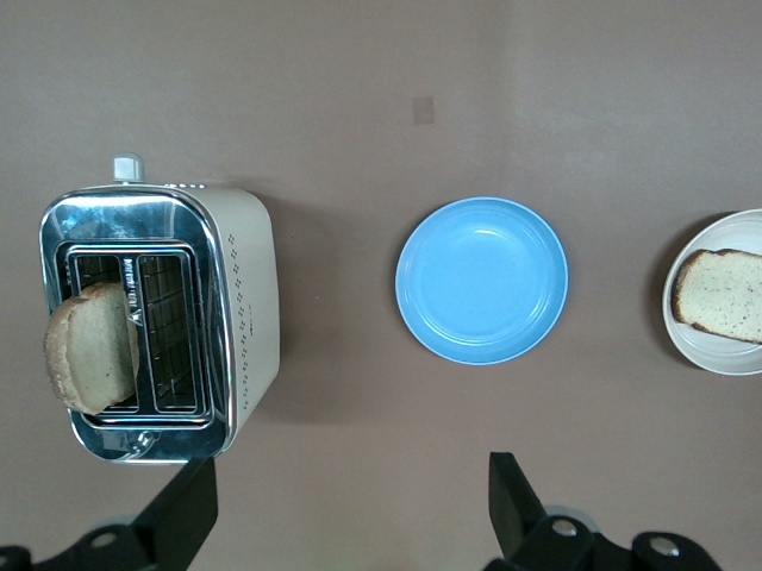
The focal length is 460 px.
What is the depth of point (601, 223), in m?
0.536
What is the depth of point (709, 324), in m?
0.541
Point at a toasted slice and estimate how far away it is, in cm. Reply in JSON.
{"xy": [91, 338], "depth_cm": 36.7}
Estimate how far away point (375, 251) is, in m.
0.549
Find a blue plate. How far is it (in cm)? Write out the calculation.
Pixel: (482, 273)
Edge pixels: (395, 281), (567, 281)
Apparent span = 567 - 395 = 172 px
Actual span: about 19.9 cm
Distance = focal length * actual span / apparent span = 460 * 19.9 / 172 = 53.2 cm
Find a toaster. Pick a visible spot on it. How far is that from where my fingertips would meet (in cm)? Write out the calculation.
Where the fingertips would meet: at (356, 464), depth: about 16.4 cm
Toaster: at (188, 250), depth: about 37.1 cm
Ahead = object depth - fingertip depth = 37.1 - 16.4 = 20.7 cm
Right of the fingertips: about -14.8 cm
Down from the fingertips: about -9.5 cm
Total distance = sqrt(ahead^2 + right^2 + down^2) = sqrt(20.7^2 + (-14.8)^2 + (-9.5)^2) = 27.2 cm
